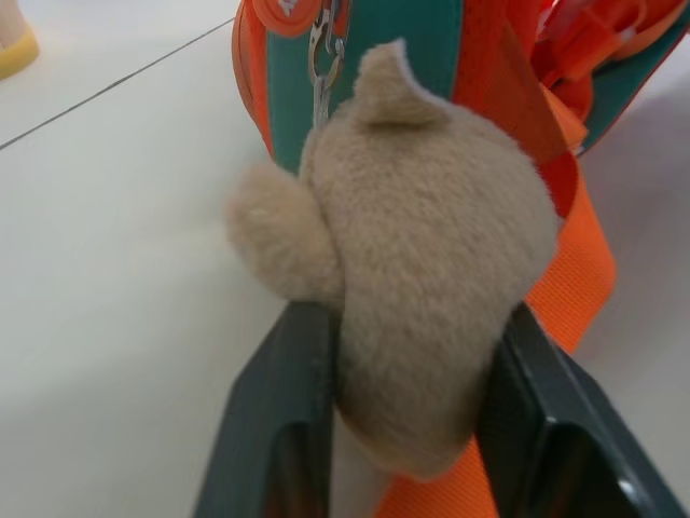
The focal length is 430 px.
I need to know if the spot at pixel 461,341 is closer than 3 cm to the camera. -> No.
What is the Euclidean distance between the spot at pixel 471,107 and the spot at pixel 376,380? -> 6.0 cm.
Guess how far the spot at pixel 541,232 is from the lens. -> 7.3 cm.
